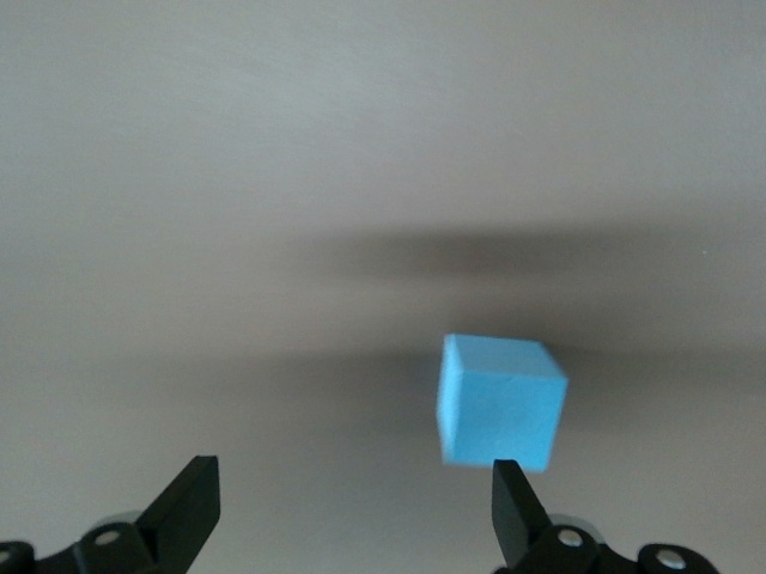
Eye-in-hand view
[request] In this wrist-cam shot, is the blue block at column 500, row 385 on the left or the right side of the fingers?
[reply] right
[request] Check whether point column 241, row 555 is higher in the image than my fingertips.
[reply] No.
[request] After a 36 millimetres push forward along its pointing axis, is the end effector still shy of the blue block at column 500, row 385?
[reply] Yes.
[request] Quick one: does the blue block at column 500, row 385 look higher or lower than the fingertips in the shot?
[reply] Higher.
